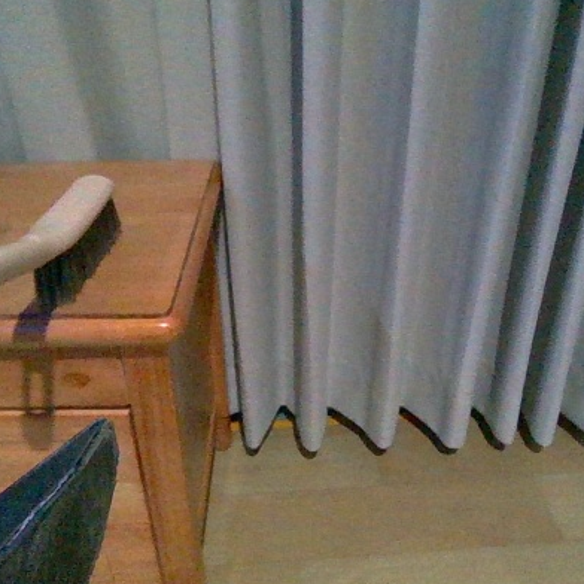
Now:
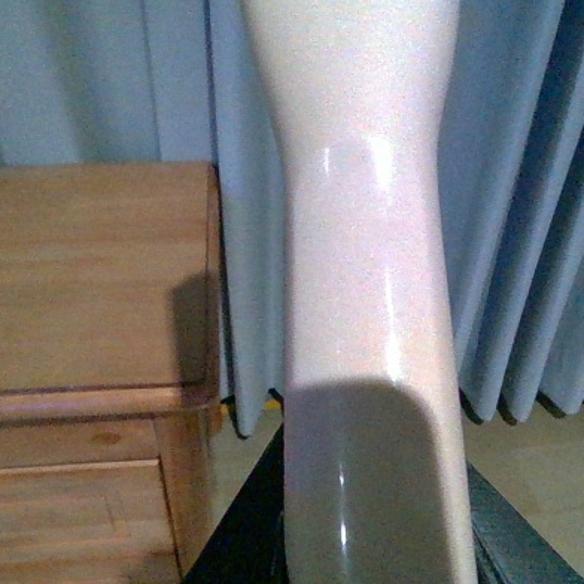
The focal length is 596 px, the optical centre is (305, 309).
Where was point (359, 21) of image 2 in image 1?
out of view
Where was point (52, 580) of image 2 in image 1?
hidden
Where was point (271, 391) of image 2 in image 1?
[282, 408]
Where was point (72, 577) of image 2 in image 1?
hidden
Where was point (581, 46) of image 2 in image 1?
[573, 41]
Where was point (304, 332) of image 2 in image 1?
moved
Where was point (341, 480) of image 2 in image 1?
out of view
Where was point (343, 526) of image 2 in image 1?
out of view
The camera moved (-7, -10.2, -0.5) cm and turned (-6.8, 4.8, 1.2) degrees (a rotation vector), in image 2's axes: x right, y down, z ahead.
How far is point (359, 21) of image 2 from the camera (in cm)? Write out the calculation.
In image 1: out of view, so can't triangulate
Depth by eye ~ 8.7 cm
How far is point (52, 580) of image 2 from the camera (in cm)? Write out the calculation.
In image 1: hidden, so can't triangulate
Depth by eye ~ 62.0 cm
